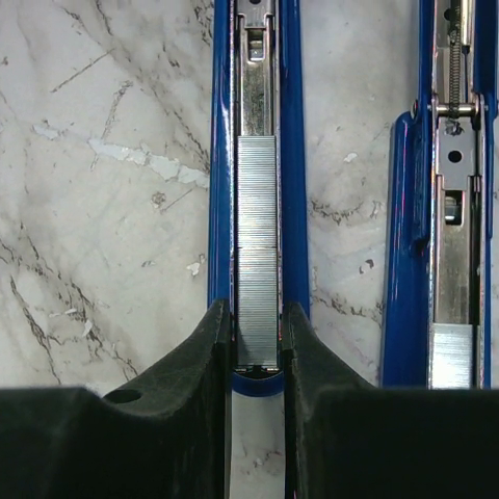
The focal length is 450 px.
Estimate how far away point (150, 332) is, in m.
0.173
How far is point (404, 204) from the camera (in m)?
0.152
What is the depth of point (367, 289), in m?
0.162
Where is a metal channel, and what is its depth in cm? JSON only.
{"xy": [256, 281], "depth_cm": 14.0}
